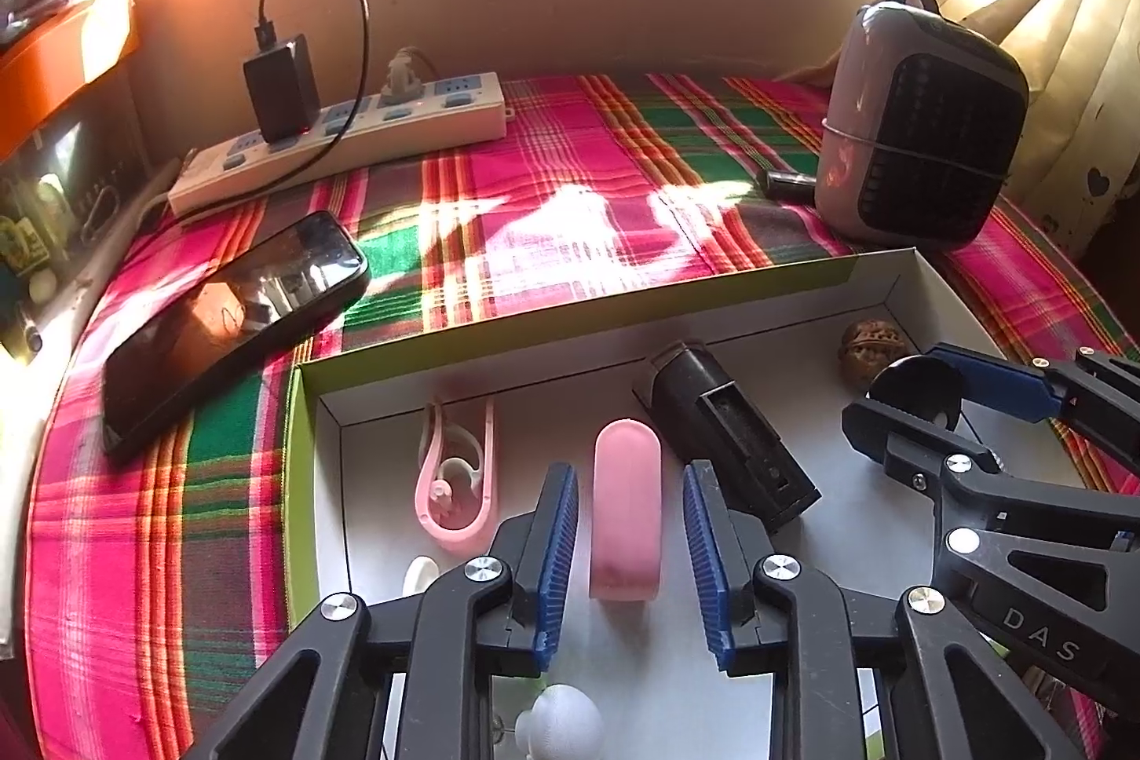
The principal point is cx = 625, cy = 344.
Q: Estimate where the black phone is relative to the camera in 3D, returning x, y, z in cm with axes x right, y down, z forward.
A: (-14.8, -3.2, 17.7)
